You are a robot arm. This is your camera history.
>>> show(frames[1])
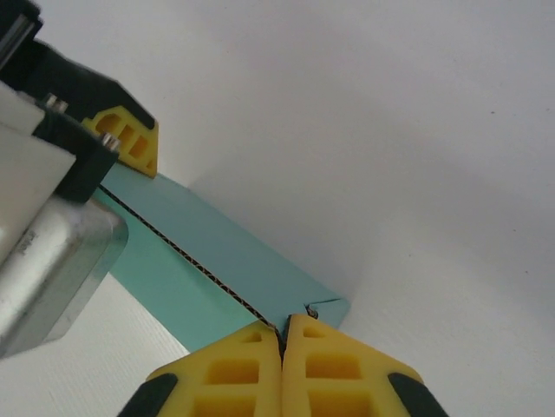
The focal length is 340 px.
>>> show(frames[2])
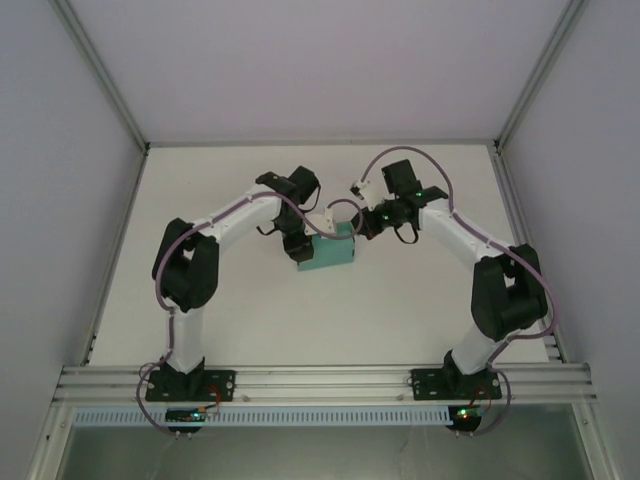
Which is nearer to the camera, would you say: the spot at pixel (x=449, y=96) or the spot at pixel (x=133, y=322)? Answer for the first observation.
spot at pixel (x=449, y=96)
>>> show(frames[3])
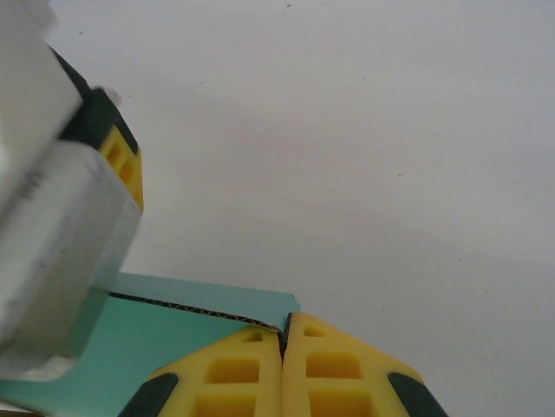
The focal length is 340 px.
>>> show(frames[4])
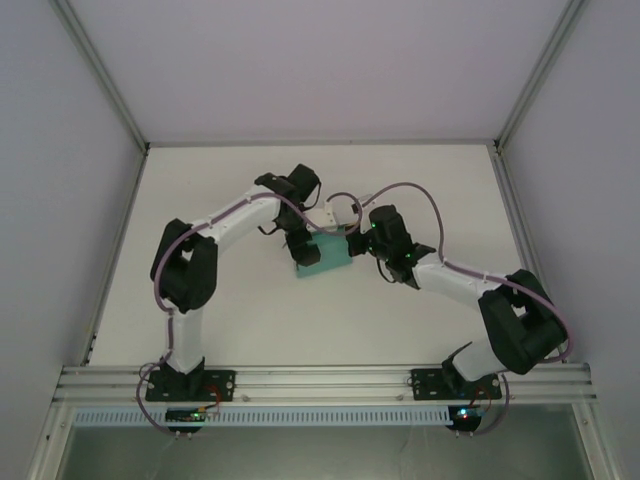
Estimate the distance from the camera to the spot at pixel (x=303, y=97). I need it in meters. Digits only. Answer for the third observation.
0.319
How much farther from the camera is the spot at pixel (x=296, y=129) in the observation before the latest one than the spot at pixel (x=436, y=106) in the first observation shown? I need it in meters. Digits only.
0.080
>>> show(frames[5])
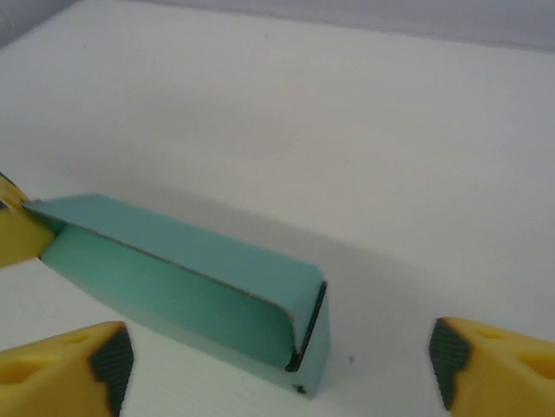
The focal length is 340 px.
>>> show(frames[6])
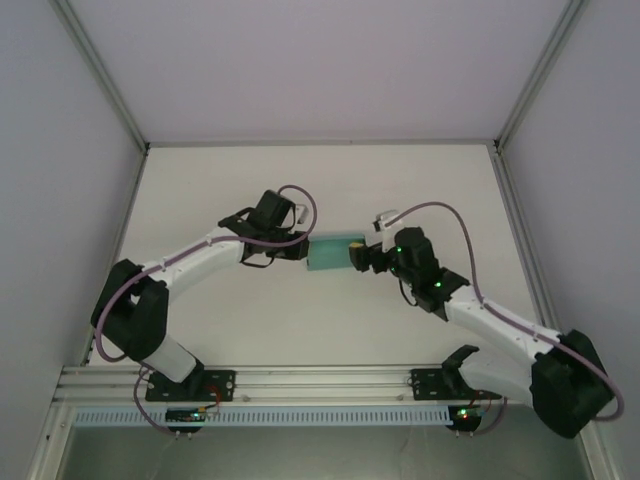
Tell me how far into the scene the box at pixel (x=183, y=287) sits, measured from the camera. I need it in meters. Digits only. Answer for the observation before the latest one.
0.155
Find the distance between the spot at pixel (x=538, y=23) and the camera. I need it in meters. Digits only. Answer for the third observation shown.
0.309
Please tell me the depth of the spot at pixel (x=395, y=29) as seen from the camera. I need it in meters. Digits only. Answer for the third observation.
0.346
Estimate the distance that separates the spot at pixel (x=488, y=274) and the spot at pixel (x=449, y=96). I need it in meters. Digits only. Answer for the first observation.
0.114
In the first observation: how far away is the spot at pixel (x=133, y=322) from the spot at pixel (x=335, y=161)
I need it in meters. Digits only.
0.193
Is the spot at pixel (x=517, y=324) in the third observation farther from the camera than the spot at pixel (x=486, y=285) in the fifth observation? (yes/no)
No
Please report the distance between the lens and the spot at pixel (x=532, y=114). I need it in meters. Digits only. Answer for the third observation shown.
0.258
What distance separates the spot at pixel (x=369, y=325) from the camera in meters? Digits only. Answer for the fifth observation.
0.238
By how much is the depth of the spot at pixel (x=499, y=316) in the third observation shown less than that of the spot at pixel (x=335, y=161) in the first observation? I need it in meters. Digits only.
0.042
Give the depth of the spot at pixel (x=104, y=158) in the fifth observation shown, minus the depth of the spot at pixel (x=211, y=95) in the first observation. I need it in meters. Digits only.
0.096
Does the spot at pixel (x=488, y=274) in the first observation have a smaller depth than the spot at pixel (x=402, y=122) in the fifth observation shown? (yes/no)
Yes
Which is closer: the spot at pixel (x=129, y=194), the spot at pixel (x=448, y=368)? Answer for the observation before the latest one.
spot at pixel (x=448, y=368)
